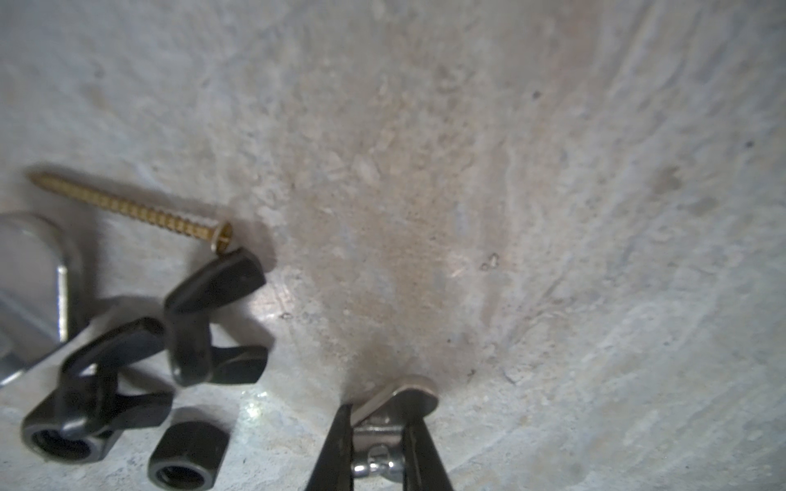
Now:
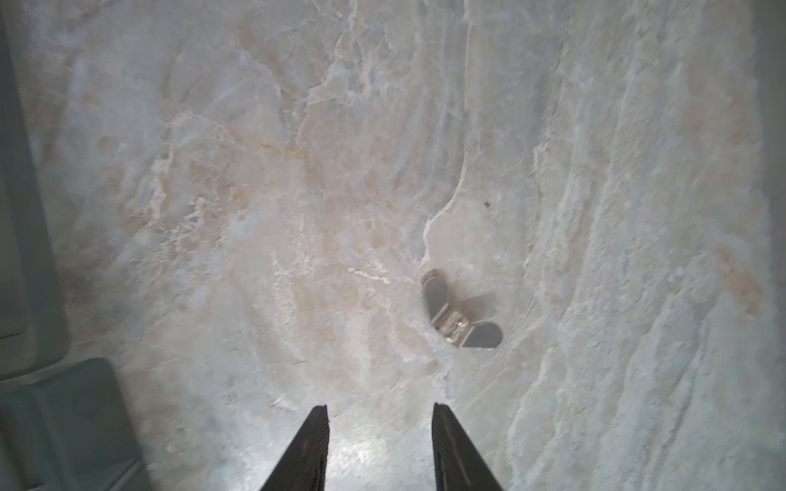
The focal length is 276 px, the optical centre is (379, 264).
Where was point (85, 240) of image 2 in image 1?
out of view
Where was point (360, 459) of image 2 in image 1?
out of view
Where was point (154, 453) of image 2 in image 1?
out of view
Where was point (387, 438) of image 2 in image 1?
out of view
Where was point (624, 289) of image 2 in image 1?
out of view
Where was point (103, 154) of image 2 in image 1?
out of view
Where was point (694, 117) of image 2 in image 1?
out of view
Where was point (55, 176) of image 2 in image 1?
out of view
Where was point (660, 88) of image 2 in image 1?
out of view
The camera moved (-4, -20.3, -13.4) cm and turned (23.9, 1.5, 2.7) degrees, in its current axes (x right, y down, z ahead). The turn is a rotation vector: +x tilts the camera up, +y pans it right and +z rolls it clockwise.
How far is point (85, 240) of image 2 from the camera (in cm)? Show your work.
Same point in image 1: out of view, so can't triangulate
Depth by eye ~ 15.7 cm
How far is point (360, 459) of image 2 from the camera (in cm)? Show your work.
Same point in image 1: out of view, so can't triangulate
Depth by eye ~ 18.3 cm
